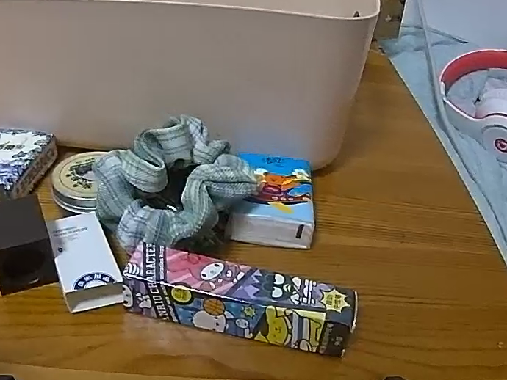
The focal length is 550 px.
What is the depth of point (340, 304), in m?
0.259
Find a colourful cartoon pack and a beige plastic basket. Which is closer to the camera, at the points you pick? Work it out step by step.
Colourful cartoon pack: pixel (193, 290), depth ≈ 26.2 cm
Beige plastic basket: pixel (115, 34), depth ≈ 30.5 cm
Depths: 26.2 < 30.5
Answer: colourful cartoon pack
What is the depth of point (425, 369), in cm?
26.0
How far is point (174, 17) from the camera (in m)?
0.292
